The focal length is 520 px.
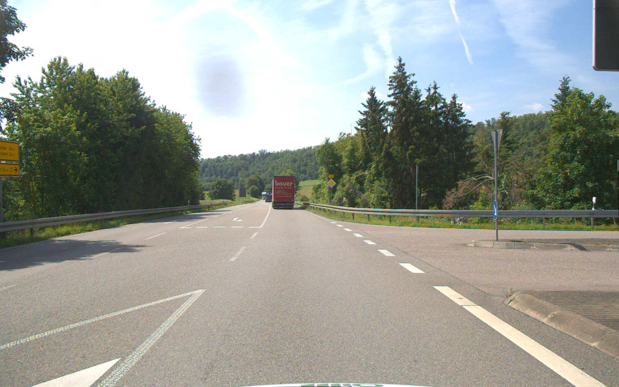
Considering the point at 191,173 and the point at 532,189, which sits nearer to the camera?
the point at 532,189

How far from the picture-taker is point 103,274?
9673mm

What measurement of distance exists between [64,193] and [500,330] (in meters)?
28.2

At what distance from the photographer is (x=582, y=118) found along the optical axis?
28.9 m

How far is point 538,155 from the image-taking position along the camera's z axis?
117ft

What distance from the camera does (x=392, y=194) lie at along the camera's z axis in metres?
41.3

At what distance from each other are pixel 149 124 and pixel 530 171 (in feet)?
90.0

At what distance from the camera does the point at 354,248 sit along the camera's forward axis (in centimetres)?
1460

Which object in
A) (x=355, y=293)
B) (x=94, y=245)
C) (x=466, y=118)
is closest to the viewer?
(x=355, y=293)

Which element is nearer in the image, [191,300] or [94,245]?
[191,300]

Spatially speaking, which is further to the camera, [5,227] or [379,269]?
[5,227]

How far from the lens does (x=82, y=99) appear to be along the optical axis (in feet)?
114

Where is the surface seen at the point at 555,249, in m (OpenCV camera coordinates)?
(6.69, 1.56, 14.49)

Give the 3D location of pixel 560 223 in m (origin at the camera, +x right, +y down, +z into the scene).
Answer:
(11.09, 1.41, 23.49)

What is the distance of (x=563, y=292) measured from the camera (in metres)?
7.24

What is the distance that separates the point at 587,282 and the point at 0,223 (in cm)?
1716

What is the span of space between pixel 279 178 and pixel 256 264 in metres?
51.5

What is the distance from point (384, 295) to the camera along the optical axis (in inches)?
307

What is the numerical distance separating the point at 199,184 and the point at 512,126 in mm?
43319

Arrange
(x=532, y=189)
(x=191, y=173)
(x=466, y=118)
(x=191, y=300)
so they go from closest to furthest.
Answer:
(x=191, y=300), (x=532, y=189), (x=466, y=118), (x=191, y=173)

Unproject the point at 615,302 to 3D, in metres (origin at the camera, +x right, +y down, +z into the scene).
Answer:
(3.87, 1.37, 6.69)

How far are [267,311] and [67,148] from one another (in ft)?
83.2

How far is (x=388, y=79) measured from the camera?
43.7 m
